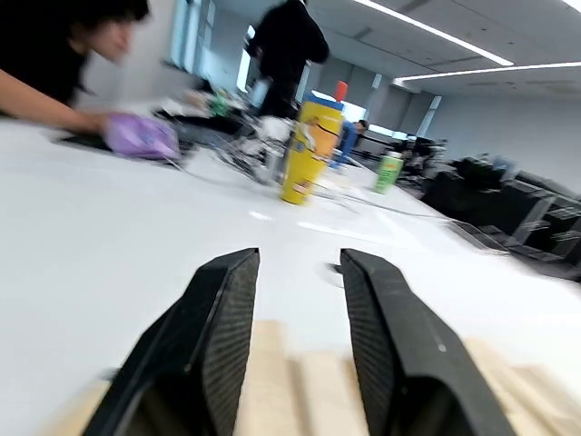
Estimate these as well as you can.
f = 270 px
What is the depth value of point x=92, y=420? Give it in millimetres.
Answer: 46
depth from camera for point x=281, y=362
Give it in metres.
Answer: 0.189
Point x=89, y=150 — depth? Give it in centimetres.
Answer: 51.6
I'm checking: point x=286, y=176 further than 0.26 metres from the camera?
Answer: Yes.
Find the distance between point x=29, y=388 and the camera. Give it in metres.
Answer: 0.144
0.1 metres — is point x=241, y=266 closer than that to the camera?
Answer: Yes.
